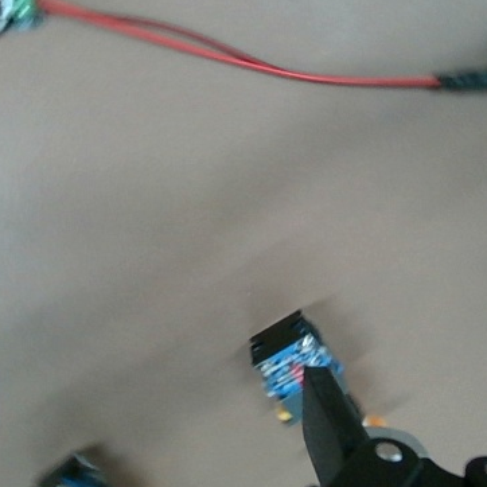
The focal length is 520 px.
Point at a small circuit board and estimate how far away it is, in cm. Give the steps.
Position in the image: (291, 346)
Edge pixels: (264, 385), (327, 347)
Size in pixels = √((327 - 264)² + (385 - 347)²) = 74 px
Real size ≈ 3.6 cm
Depth = focal length · real size / size in pixels = 520 · 3.6 / 74 = 25.3 cm
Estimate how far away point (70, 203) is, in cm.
26.8
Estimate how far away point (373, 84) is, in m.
0.247
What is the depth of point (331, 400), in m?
0.128
